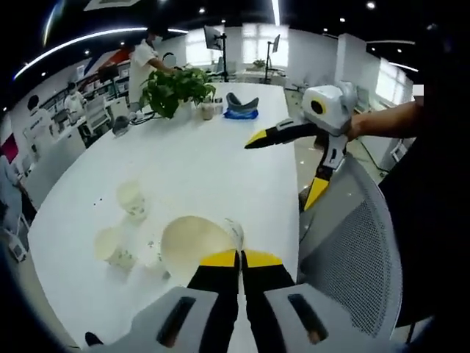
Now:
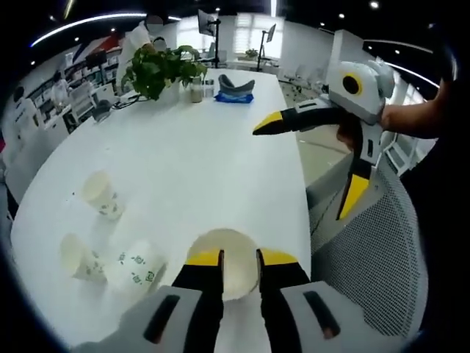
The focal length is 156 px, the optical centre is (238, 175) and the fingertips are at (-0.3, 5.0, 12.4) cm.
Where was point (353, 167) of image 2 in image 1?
[317, 172]
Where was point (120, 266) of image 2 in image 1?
[148, 257]
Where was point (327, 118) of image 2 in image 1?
[303, 132]
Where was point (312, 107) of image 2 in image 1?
[290, 124]
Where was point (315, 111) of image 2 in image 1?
[292, 128]
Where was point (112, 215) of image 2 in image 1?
[140, 215]
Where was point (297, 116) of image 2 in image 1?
[277, 133]
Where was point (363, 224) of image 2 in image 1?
[346, 225]
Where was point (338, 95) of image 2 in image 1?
[310, 114]
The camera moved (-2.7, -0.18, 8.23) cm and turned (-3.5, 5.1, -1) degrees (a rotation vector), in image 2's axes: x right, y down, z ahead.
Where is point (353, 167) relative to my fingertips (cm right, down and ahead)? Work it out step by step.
Match in image 1: (317, 172)
Lens distortion: too large to triangulate
Depth by eye: about 13.8 cm
Right of the camera: about 12.8 cm
Down from the camera: about -1.0 cm
From the fingertips = (right, down, depth) - fingertips = (12.8, -1.0, 13.8) - (-0.3, 5.0, 12.4) = (13.1, -6.0, 1.4) cm
Would the fingertips close on that exact spot? no
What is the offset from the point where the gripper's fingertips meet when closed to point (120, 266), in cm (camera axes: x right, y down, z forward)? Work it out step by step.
Match in image 1: (148, 257)
Lens distortion: too large to triangulate
Depth by eye: about 13.0 cm
Right of the camera: about -15.1 cm
Down from the camera: about 11.7 cm
From the fingertips = (right, down, depth) - fingertips = (-15.1, 11.7, 13.0) - (-0.3, 5.0, 12.4) = (-14.8, 6.7, 0.6) cm
Would the fingertips close on that exact spot? no
